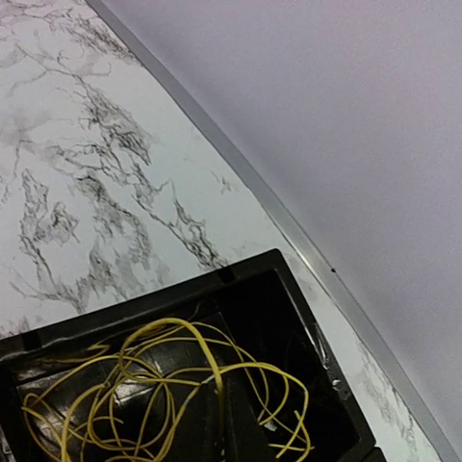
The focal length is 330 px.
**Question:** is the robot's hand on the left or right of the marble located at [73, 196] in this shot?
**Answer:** right

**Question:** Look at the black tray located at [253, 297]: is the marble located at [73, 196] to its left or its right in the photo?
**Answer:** left

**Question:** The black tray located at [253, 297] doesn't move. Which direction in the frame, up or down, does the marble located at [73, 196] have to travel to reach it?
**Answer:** down

